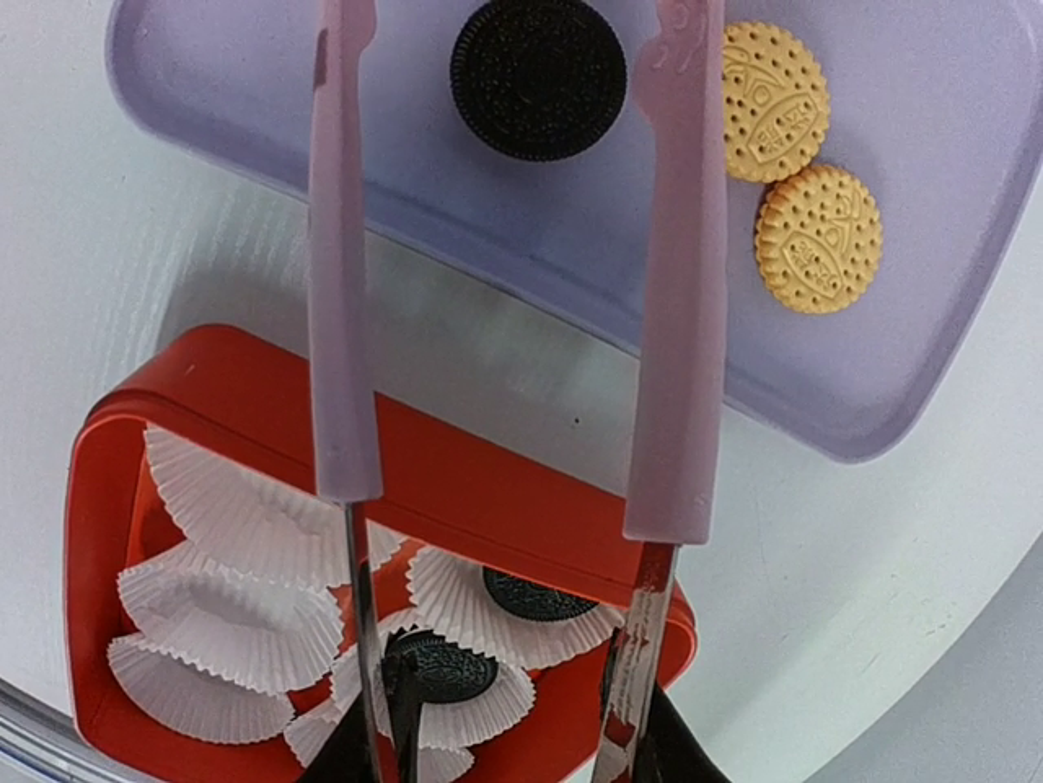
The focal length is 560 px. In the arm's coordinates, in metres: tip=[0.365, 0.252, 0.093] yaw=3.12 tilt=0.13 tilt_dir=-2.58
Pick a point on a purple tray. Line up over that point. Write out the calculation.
Purple tray: pixel (936, 80)
Going straight down, the gripper lands at: (486, 546)
Offset right in the picture: about 0.168 m
Offset up in the picture: about 0.133 m
Picture right, in the arm's axes = (cos(yaw), sin(yaw)) = (cos(3.12), sin(3.12)) = (-1.000, 0.022)
Picture up, in the arm's axes = (-sin(yaw), cos(yaw)) = (-0.022, -1.000)
Move = offset right * picture right + offset up * picture up = 0.168 * (-1.000, 0.022) + 0.133 * (-0.022, -1.000) = (-0.171, -0.129) m
Target = tip + move = (0.365, 0.252) + (-0.171, -0.129) = (0.194, 0.123) m
Length of the move = sqrt((-0.171)^2 + (-0.129)^2) = 0.214 m
Lined up to begin with (within 0.02 m)? 0.214 >= 0.02, so no
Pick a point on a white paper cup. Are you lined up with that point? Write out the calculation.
White paper cup: pixel (453, 602)
Going straight down, the gripper lands at: (486, 546)
Offset right in the picture: about -0.010 m
Offset up in the picture: about -0.048 m
Picture right, in the arm's axes = (cos(yaw), sin(yaw)) = (cos(3.12), sin(3.12)) = (-1.000, 0.022)
Picture up, in the arm's axes = (-sin(yaw), cos(yaw)) = (-0.022, -1.000)
Move = offset right * picture right + offset up * picture up = -0.010 * (-1.000, 0.022) + (-0.048) * (-0.022, -1.000) = (0.011, 0.048) m
Target = tip + move = (0.365, 0.252) + (0.011, 0.048) = (0.376, 0.300) m
Length of the move = sqrt(0.011^2 + 0.048^2) = 0.049 m
Lined up (within 0.02 m)? 0.049 >= 0.02, so no
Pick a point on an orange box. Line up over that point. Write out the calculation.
Orange box: pixel (225, 390)
Going straight down, the gripper lands at: (486, 546)
Offset right in the picture: about -0.061 m
Offset up in the picture: about 0.039 m
Picture right, in the arm's axes = (cos(yaw), sin(yaw)) = (cos(3.12), sin(3.12)) = (-1.000, 0.022)
Picture up, in the arm's axes = (-sin(yaw), cos(yaw)) = (-0.022, -1.000)
Move = offset right * picture right + offset up * picture up = -0.061 * (-1.000, 0.022) + 0.039 * (-0.022, -1.000) = (0.060, -0.040) m
Target = tip + move = (0.365, 0.252) + (0.060, -0.040) = (0.425, 0.212) m
Length of the move = sqrt(0.060^2 + (-0.040)^2) = 0.072 m
Lined up to begin with (within 0.02 m)? 0.072 >= 0.02, so no
